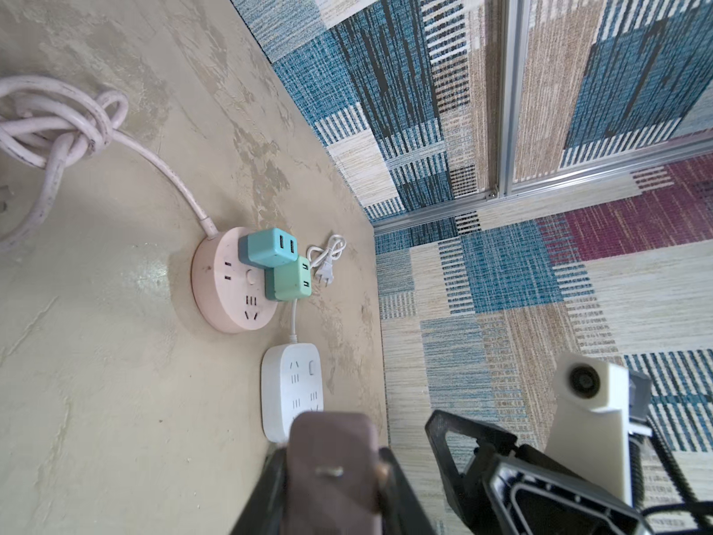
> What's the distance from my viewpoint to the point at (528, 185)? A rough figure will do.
Roughly 84 centimetres.
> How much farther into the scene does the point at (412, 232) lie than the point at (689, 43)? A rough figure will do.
Roughly 41 centimetres.
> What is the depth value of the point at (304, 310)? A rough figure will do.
Roughly 45 centimetres.
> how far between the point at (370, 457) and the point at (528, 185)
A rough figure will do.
Roughly 92 centimetres.
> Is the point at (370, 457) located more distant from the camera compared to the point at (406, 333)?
No.
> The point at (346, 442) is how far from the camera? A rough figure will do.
Roughly 9 centimetres.
